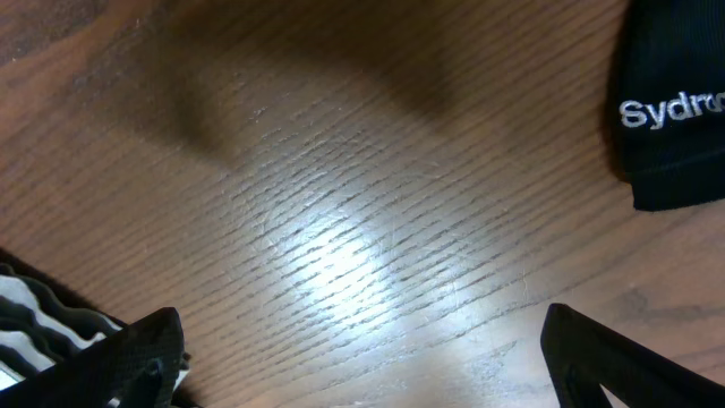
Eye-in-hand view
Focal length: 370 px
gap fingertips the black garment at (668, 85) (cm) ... 12.5
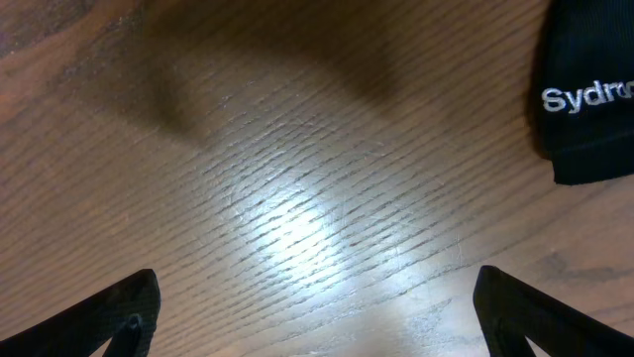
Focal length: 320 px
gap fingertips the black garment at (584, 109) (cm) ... 12.3
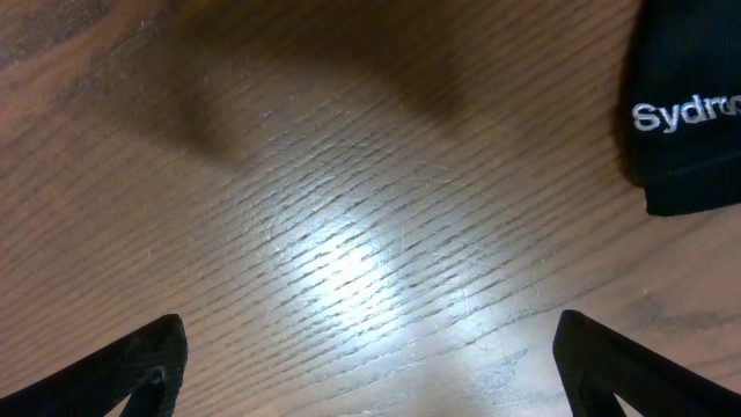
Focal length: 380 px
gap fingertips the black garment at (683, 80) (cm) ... 12.6
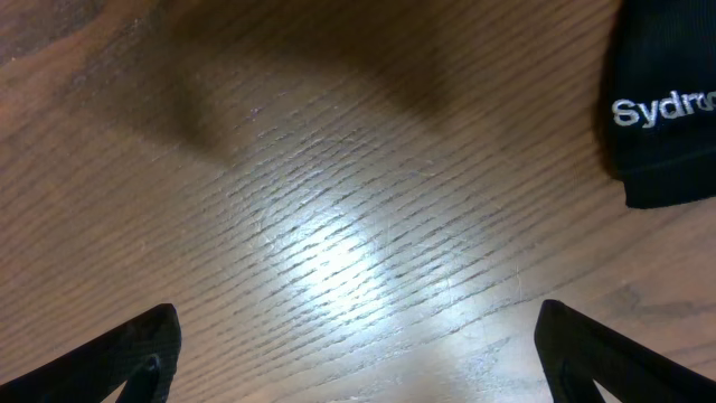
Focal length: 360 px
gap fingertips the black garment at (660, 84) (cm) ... 12.5
